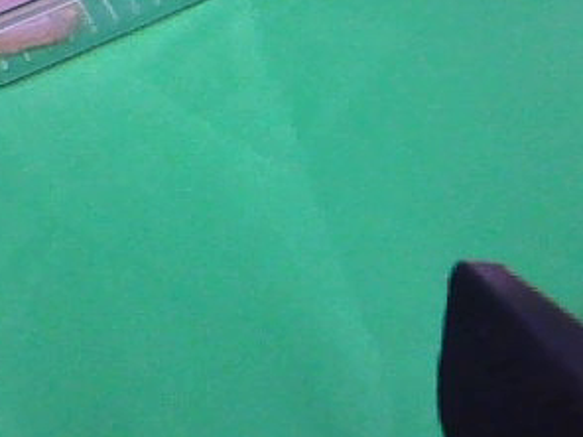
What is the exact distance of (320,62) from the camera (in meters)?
0.430

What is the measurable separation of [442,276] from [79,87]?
170mm

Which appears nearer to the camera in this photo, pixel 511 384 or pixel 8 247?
pixel 511 384

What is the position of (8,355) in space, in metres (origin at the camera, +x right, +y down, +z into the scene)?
(-0.104, 0.051, 0.360)

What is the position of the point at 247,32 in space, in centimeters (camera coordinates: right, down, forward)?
(-1.9, -8.4, 43.4)

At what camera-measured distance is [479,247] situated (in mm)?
395

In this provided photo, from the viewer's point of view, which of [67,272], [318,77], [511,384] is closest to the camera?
[511,384]

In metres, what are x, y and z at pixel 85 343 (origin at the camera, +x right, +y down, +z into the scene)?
(-0.076, 0.046, 0.364)

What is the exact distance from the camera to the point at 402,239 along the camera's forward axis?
1.290 feet

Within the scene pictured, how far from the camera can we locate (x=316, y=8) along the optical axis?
443mm

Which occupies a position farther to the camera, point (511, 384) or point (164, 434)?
point (164, 434)

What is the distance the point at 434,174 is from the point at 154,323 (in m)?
0.129

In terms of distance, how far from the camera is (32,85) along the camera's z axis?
16.33 inches

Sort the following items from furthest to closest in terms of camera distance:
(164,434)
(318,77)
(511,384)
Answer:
1. (318,77)
2. (164,434)
3. (511,384)

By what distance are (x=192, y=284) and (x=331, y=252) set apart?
0.183ft

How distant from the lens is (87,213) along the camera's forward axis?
388 mm

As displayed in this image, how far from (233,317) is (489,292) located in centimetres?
26.6

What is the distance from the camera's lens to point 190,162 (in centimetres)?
40.2

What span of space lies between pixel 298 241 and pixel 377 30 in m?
0.112

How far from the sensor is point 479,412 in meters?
0.116

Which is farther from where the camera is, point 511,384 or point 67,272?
point 67,272

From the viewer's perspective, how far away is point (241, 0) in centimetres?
44.3

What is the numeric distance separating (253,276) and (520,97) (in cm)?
14.2
